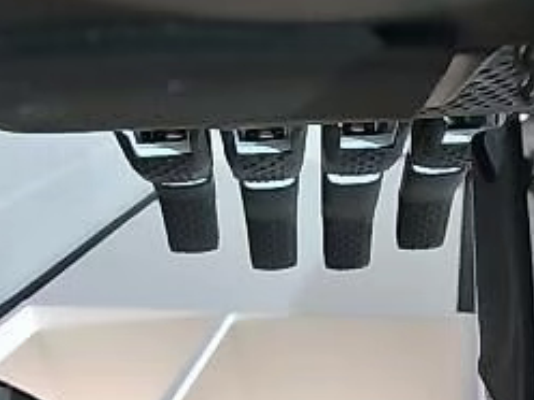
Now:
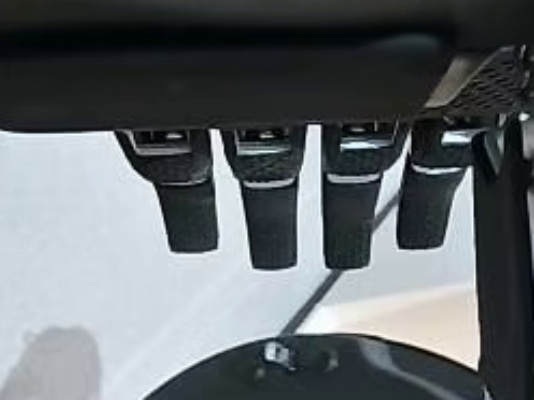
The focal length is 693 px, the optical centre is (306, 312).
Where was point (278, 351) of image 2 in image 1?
out of view
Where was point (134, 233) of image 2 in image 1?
out of view
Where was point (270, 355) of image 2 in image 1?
out of view
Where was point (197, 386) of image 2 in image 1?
out of view
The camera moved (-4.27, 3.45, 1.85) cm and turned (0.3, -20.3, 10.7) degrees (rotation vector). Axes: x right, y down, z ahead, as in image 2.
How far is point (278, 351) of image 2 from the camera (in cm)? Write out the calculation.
Same point in image 1: out of view, so can't triangulate
Depth by eye ≈ 31.5 cm
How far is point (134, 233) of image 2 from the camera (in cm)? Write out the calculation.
Same point in image 1: out of view, so can't triangulate
Depth by eye ≈ 66.3 cm
